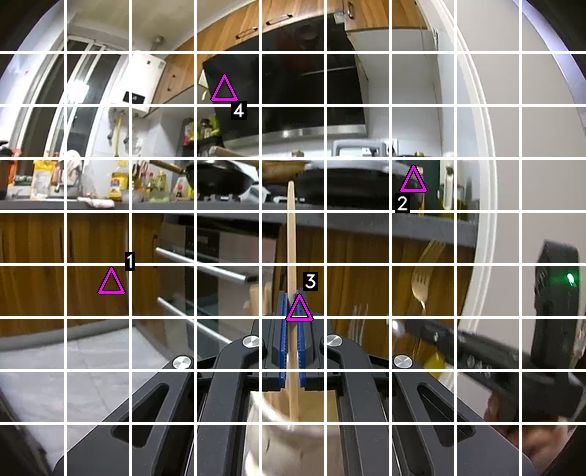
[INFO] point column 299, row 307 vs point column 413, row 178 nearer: point column 299, row 307
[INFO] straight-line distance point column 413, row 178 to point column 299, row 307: 45 cm
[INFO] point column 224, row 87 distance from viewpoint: 104 cm
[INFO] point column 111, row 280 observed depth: 98 cm
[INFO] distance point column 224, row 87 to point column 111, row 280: 130 cm
